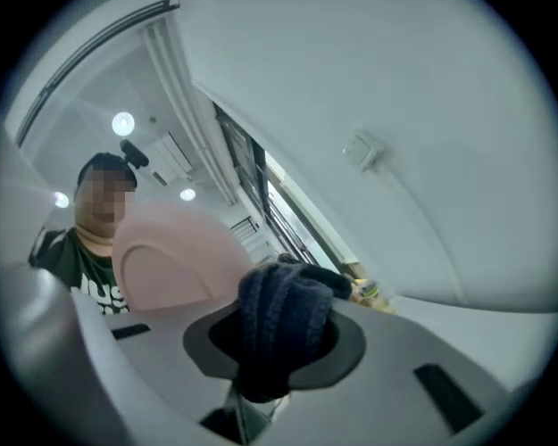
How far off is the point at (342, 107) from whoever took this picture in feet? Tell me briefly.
0.9 feet from the camera.
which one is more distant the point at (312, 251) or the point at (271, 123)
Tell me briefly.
The point at (312, 251) is the farther one.
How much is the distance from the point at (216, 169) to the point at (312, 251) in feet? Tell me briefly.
Approximately 11.7 feet.
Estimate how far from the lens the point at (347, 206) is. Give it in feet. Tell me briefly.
I'd estimate 1.6 feet.
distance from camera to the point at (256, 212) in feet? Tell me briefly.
Around 13.7 feet.
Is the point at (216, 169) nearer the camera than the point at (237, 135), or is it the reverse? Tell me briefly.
That would be the point at (237, 135).
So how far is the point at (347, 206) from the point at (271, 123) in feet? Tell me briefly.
Best guess: 1.8 feet.
